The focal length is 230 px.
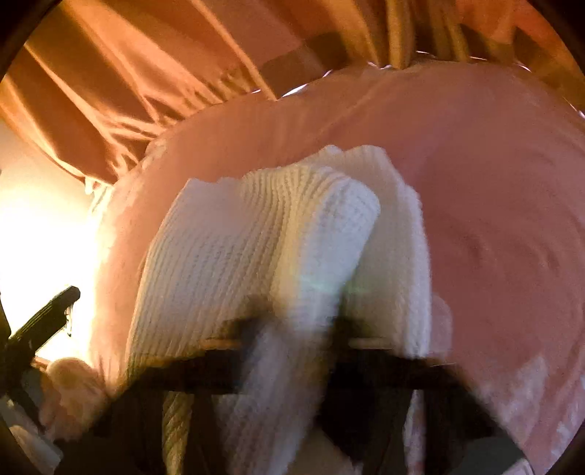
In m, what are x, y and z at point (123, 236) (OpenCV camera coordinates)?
(-0.335, -0.017, 0.343)

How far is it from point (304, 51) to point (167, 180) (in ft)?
1.089

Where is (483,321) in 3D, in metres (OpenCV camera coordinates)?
(0.125, 0.051, 0.107)

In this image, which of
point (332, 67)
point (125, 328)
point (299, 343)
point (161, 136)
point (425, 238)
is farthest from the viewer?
point (161, 136)

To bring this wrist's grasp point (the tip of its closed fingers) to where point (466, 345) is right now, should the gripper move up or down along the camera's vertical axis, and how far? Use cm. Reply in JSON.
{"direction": "down", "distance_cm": 2.9}

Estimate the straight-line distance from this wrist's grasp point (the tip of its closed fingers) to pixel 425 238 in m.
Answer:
0.104

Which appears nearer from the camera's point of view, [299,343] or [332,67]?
[299,343]

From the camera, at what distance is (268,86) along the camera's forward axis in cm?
30.9

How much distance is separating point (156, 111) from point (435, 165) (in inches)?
22.51

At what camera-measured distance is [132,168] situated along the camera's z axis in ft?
1.711

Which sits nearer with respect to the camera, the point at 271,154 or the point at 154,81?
the point at 271,154

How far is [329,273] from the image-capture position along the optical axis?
10.2cm

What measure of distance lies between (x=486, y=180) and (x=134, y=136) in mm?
718

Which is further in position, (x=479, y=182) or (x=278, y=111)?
(x=278, y=111)

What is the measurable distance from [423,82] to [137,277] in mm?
493

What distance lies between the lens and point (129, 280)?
27.0 cm

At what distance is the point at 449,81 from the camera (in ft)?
0.654

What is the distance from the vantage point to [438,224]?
0.485ft

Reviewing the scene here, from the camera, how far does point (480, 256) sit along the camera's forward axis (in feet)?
0.408

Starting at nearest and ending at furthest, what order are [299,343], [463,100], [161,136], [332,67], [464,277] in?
[299,343] < [464,277] < [463,100] < [332,67] < [161,136]

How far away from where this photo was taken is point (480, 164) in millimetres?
148

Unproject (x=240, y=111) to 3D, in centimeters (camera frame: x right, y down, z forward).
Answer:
(-10.8, -25.2, 36.3)

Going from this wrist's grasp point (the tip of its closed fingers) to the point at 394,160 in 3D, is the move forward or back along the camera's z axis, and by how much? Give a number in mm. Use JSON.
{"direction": "forward", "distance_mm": 58}

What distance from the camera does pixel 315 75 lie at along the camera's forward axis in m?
0.306

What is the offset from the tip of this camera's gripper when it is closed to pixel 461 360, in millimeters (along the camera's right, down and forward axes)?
(105, 38, -26)

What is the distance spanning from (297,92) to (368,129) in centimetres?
17.7

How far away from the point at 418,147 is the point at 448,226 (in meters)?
0.091
